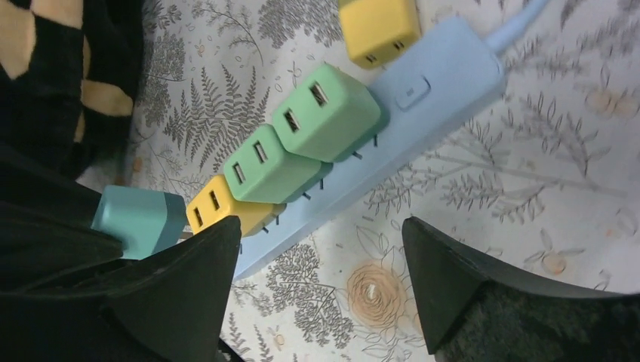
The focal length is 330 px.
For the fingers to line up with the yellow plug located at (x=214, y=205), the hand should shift 60mm to the left.
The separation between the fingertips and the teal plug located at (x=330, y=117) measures 48mm.
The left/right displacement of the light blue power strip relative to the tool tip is 59mm to the right.
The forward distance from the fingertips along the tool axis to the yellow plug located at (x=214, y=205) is 26mm.
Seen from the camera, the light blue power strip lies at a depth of 157mm.
